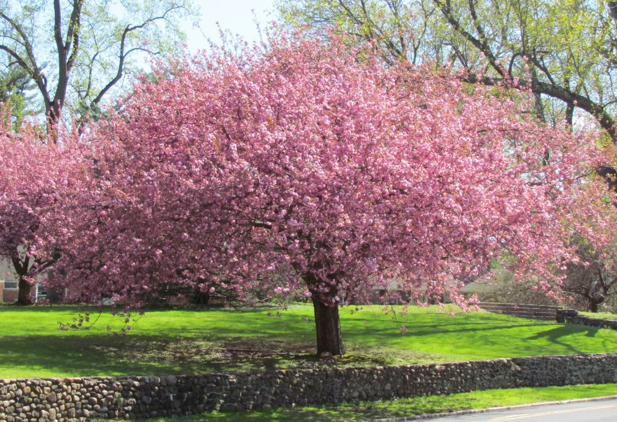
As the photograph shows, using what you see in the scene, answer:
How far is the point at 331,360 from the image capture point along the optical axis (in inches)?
759

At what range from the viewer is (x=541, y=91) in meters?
28.7

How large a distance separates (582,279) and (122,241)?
33128mm

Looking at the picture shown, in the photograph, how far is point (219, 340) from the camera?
2255 centimetres

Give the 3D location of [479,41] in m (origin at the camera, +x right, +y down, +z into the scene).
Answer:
(8.35, -8.29, 30.80)

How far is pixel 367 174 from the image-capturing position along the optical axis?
15227mm

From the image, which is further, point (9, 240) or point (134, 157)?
point (9, 240)

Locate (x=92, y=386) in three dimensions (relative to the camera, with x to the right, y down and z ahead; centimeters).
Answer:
(-496, 402, 1446)

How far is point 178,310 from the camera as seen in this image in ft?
101

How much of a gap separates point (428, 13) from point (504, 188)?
62.3 feet

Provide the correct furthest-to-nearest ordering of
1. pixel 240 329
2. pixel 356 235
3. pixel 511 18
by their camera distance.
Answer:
pixel 511 18
pixel 240 329
pixel 356 235

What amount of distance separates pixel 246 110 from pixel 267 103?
65cm

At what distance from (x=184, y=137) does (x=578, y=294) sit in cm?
3401

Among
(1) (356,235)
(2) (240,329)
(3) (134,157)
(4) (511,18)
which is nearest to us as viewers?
(1) (356,235)

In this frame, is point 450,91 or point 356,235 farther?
point 450,91

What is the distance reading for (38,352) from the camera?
58.8 feet

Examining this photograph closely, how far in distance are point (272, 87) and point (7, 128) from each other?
28.8m

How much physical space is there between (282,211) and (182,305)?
18.6 meters

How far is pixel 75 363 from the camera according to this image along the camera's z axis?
1698cm

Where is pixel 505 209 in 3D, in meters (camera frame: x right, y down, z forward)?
(4.99, -0.04, 15.94)

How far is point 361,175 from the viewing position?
1517cm

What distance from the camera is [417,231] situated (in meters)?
14.9
